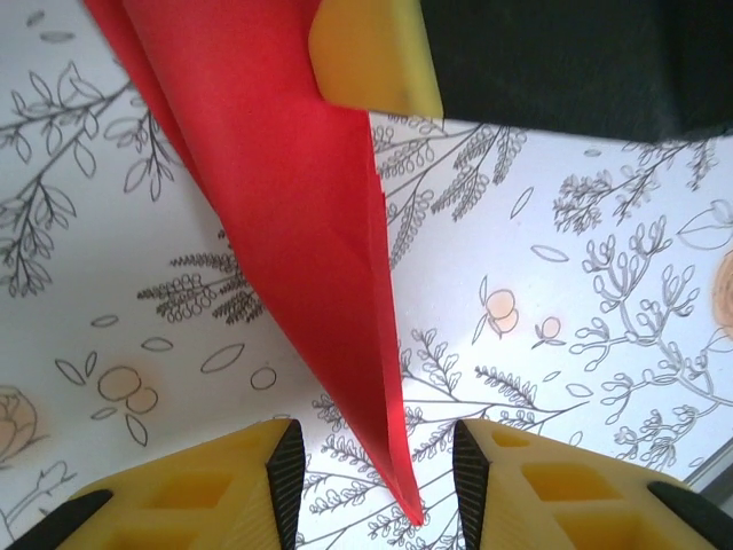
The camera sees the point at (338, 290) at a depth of 111 mm.
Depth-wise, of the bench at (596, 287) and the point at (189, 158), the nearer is the point at (189, 158).
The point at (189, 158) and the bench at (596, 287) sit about 123 mm from each other.
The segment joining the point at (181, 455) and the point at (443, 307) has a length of 76 mm.
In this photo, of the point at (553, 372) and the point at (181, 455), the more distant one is the point at (553, 372).
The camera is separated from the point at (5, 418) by 95 mm.
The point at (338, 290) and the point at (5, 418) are 78 mm apart.
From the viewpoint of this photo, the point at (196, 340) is 105 mm away.
